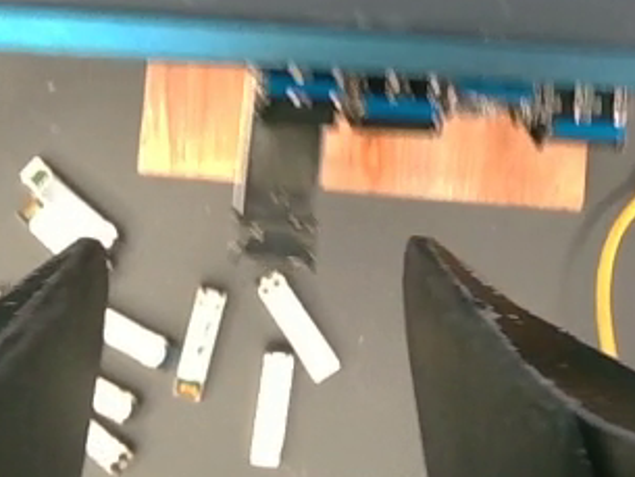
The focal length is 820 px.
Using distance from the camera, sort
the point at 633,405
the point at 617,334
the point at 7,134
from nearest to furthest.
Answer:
the point at 633,405 < the point at 7,134 < the point at 617,334

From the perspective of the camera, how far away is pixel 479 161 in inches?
16.03

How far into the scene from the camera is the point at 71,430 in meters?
0.119

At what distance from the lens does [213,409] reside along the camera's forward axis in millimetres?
416

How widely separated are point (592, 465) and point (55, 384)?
6.9cm

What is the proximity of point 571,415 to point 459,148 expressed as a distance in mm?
339

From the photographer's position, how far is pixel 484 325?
0.103 metres

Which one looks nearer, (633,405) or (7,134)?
(633,405)

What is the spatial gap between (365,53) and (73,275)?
0.053m

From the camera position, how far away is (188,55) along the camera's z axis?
0.347 ft

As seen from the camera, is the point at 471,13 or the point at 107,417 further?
the point at 107,417

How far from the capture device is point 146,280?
40.7 centimetres

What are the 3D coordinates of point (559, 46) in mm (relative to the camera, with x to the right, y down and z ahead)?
(33, -26, 111)

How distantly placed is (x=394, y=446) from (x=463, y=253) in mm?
103

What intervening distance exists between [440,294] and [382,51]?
36mm

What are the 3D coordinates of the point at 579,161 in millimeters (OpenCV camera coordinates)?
(131, -39, 412)

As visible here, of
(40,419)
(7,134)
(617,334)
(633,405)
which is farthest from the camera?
(617,334)

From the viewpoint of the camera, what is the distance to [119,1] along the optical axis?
0.337 ft

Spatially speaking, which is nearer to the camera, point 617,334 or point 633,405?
point 633,405

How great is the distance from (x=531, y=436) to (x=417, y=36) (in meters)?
0.054

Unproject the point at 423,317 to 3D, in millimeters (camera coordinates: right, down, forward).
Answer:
(16, 12, 131)

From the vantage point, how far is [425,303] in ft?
0.424

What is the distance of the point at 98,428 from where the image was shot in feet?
1.334
